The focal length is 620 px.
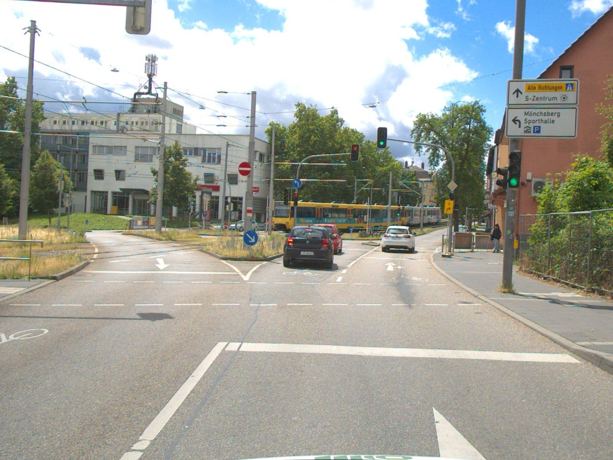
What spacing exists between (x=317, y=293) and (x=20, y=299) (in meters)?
5.94

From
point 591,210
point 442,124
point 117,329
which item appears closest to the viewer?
point 117,329

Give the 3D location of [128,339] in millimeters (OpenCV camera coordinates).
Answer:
(-2307, 1348, 8123)

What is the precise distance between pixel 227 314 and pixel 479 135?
164 feet

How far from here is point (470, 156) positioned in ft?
197

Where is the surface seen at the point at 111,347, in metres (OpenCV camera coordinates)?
(-2.40, 1.37, 7.72)

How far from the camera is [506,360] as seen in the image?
724 centimetres

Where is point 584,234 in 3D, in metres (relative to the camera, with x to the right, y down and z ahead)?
(7.31, 0.12, 15.98)

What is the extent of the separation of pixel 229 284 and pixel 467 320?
6.70m

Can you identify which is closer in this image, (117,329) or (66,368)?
(66,368)

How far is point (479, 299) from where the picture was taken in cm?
1334

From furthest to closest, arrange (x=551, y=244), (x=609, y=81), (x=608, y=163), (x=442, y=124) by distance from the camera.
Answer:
(x=442, y=124) → (x=609, y=81) → (x=608, y=163) → (x=551, y=244)

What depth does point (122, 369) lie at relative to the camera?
21.4 feet

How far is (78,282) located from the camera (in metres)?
15.0

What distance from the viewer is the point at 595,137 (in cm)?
2594

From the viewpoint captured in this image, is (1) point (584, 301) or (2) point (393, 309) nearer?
(2) point (393, 309)

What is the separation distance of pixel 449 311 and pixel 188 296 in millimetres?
5176

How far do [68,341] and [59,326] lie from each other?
1.10 meters

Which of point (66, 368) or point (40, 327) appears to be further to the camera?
point (40, 327)

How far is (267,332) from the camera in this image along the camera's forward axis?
870 centimetres

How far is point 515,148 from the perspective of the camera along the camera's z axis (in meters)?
26.8

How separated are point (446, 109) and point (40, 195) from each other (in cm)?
4956

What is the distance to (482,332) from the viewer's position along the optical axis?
9213 millimetres
